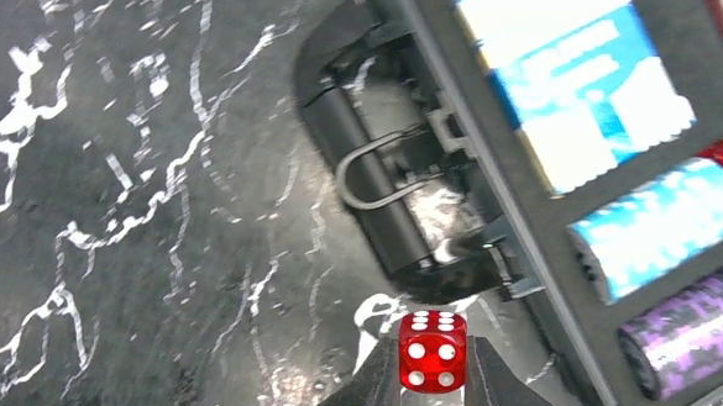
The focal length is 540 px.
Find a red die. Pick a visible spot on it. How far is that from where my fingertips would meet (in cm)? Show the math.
Where the fingertips would meet: at (435, 348), depth ≈ 14.9 cm
Red die: at (434, 351), depth ≈ 13.9 cm
Forward = object depth - fingertip depth = 13.9 - 14.9 = -1.0 cm
Right of the fingertips ≈ 0.0 cm
Down from the fingertips ≈ 0.0 cm
Distance = √(forward² + right² + down²) = √((-1.0)² + 0.0² + 0.0²) = 1.0 cm
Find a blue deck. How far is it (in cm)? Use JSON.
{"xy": [574, 77], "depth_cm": 21.7}
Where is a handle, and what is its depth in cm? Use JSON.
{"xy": [376, 182], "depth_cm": 24.7}
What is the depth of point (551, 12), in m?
0.21
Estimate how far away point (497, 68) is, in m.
0.21
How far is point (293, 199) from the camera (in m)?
0.27
